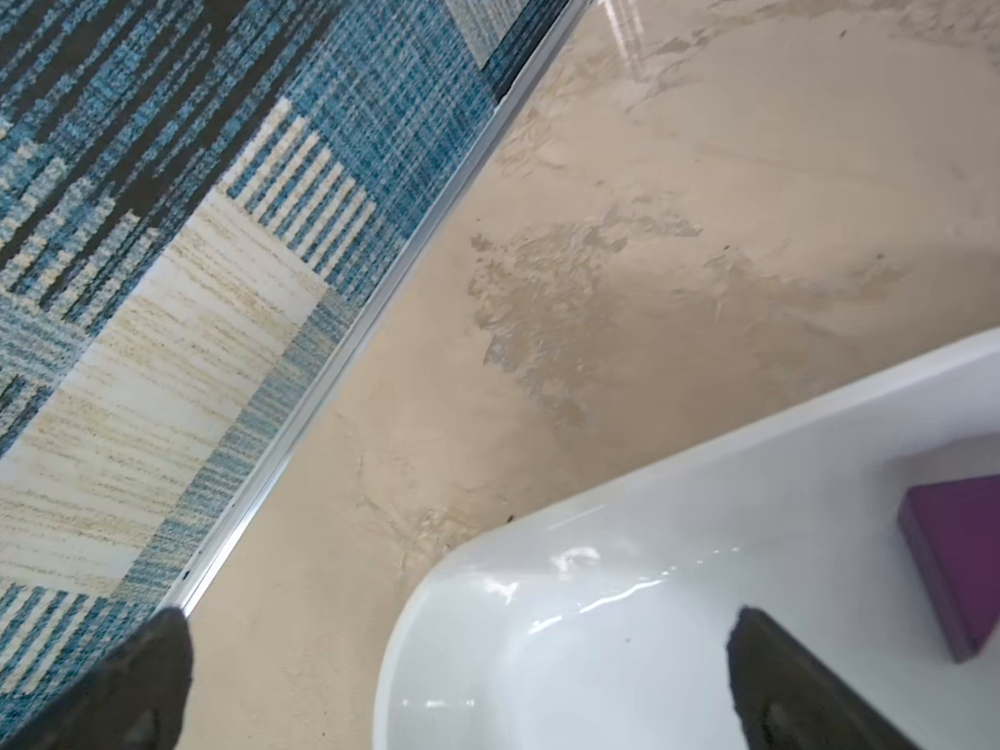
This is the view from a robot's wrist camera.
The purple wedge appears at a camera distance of 5.8 inches.
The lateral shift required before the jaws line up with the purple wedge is 5.6 inches to the right.
